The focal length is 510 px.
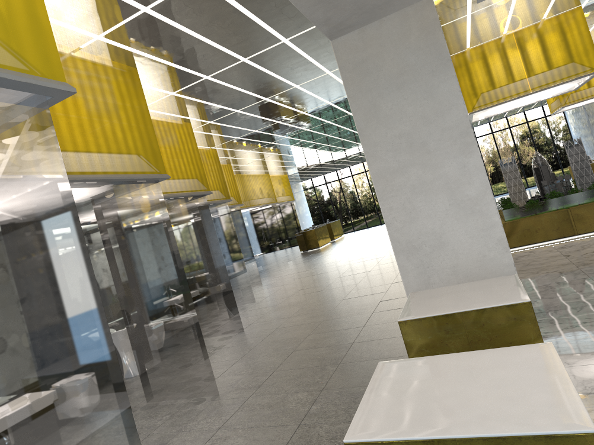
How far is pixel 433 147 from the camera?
8.88 meters

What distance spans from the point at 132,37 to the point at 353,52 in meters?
3.76

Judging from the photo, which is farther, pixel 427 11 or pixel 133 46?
pixel 427 11

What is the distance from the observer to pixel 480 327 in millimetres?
5945

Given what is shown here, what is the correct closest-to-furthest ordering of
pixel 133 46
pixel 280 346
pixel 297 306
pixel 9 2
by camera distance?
pixel 9 2
pixel 133 46
pixel 280 346
pixel 297 306

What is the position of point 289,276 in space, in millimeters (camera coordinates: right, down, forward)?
(-402, 2590, 24737)

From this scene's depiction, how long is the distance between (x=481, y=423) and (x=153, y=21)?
644 cm

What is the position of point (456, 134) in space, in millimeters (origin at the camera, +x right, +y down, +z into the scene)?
(2409, -1384, 8782)

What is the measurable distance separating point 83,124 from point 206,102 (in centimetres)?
588

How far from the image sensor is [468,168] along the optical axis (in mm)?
8779

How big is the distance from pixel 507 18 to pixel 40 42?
13434 mm

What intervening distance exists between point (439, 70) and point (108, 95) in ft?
17.1

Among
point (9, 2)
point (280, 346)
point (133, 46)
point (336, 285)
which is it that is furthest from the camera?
point (336, 285)

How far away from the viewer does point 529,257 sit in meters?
14.8

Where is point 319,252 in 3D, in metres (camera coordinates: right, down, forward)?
(1.35, 2.02, 34.67)

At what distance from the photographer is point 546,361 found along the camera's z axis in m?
4.00

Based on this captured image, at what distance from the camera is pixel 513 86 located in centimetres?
1582

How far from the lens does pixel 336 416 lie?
22.0ft

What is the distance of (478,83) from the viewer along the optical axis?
1604 centimetres

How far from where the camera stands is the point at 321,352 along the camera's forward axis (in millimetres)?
9955

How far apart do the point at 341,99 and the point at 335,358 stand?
33.5ft

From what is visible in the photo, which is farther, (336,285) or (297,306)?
(336,285)
